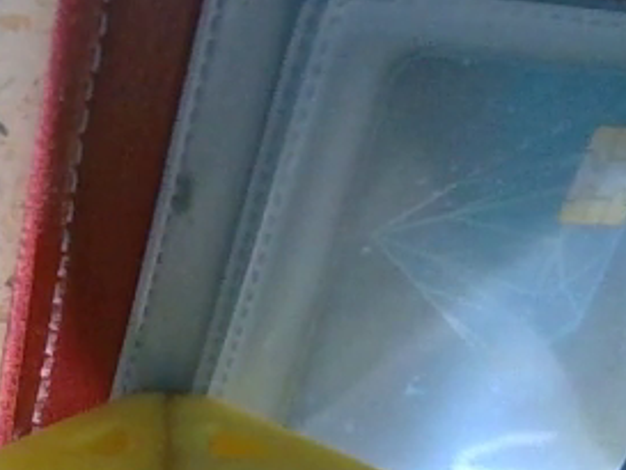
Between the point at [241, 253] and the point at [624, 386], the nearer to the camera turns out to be the point at [241, 253].
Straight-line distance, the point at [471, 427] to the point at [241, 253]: 4.3 cm.
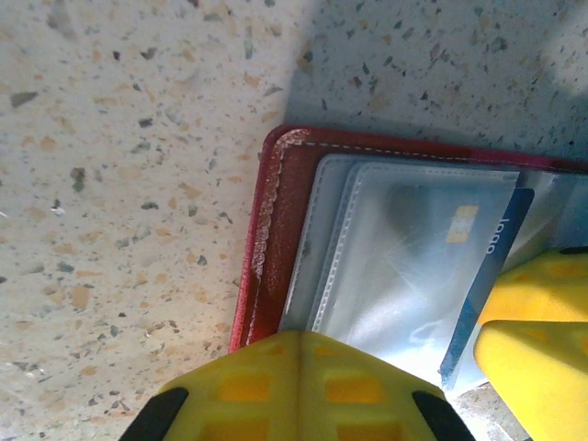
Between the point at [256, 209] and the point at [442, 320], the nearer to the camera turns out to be the point at [256, 209].
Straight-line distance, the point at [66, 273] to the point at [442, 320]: 10.1 cm.
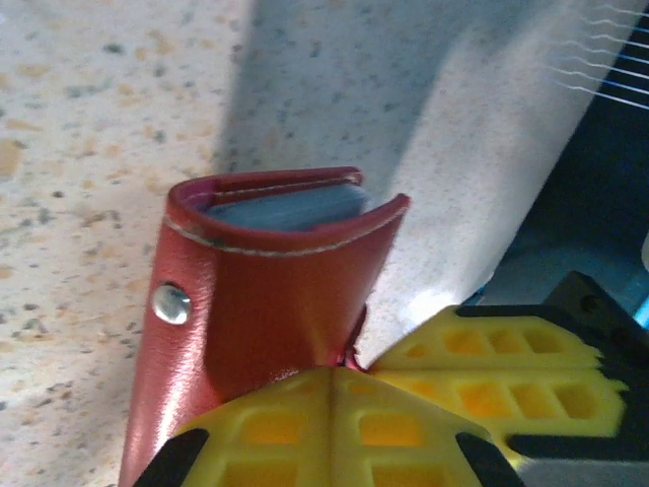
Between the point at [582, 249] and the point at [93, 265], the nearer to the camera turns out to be the point at [93, 265].
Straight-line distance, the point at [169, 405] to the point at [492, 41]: 18.9 cm.
